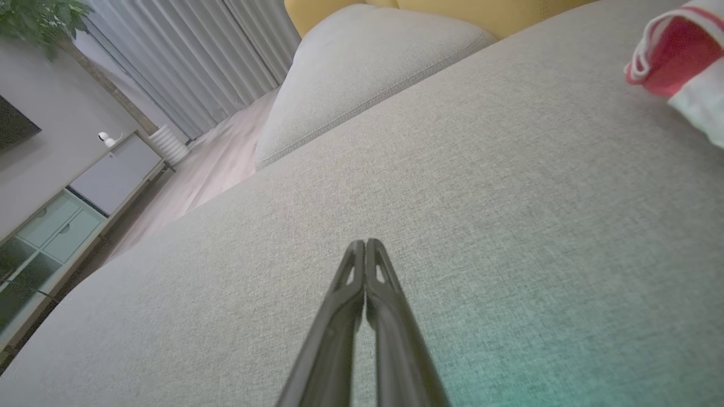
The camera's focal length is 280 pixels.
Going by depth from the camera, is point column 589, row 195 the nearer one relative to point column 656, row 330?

No

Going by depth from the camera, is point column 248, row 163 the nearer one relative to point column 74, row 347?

No

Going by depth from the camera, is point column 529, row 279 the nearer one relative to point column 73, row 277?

Yes

